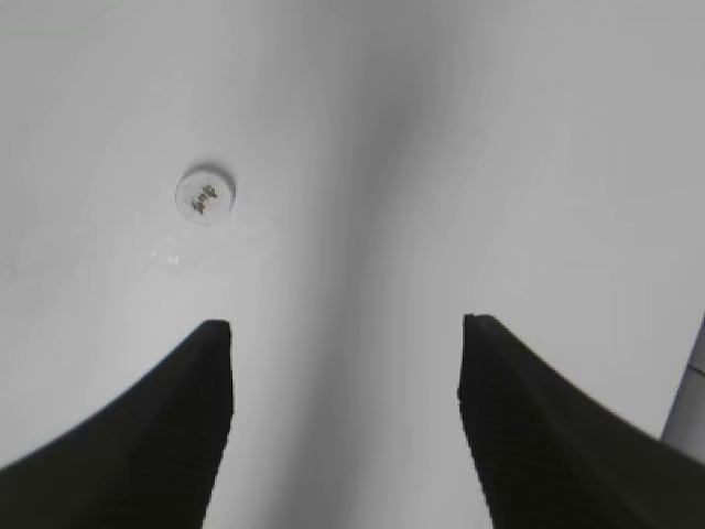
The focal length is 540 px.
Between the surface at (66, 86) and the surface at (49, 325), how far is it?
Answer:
12.5 centimeters
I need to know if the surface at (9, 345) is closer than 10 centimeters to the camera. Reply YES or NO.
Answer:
NO
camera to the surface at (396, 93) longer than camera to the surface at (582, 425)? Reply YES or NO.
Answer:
YES
